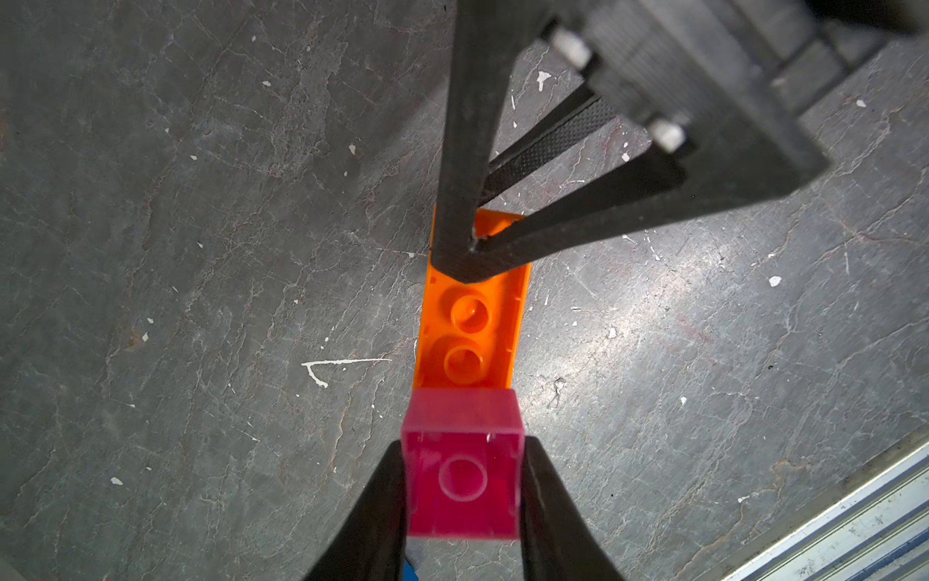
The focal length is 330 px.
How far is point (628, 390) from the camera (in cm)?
23.6
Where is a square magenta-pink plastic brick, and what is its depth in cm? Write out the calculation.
Position in the image: (462, 432)
Edges: (404, 462), (521, 464)
Apparent span = √((521 − 404)² + (464 − 462)²) = 117 px
Real span ≈ 3.0 cm
Distance = focal length × real span ÷ apparent span = 330 × 3.0 ÷ 117 = 8.5 cm
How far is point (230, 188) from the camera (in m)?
0.231
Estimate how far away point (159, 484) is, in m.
0.274
